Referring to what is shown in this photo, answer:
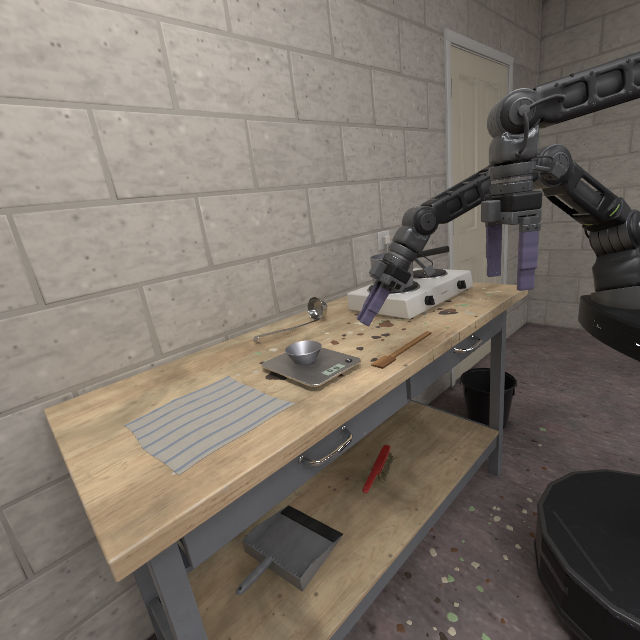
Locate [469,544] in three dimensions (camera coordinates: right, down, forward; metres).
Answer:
(0.562, 0.843, 1.352)

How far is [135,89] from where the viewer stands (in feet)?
3.099

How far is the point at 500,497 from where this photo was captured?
1.536 metres

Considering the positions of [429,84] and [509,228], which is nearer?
[429,84]

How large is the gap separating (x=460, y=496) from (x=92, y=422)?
145.9cm

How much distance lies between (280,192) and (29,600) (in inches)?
54.63

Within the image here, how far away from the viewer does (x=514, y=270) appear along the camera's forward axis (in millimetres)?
2979

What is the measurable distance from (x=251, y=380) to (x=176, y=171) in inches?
25.42

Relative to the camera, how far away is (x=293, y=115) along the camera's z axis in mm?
1292

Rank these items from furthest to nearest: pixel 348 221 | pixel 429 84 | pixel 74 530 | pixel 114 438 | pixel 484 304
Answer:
pixel 429 84
pixel 348 221
pixel 484 304
pixel 74 530
pixel 114 438

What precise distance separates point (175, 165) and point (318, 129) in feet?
1.980

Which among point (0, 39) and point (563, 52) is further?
point (563, 52)

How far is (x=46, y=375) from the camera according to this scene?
0.897m

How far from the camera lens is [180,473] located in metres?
0.598

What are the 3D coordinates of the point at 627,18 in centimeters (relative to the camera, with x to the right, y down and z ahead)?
(200.8, -196.9, 235.1)

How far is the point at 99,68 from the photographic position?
2.907 ft

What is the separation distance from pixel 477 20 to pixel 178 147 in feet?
6.729

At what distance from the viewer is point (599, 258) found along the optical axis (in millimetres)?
976

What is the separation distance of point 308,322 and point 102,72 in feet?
2.918

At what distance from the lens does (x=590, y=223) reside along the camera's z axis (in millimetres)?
926

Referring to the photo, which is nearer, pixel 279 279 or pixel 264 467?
pixel 264 467

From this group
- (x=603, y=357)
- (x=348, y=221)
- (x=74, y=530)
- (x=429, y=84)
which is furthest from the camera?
(x=603, y=357)

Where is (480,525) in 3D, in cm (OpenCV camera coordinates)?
(63.4, 81.2, 142.2)
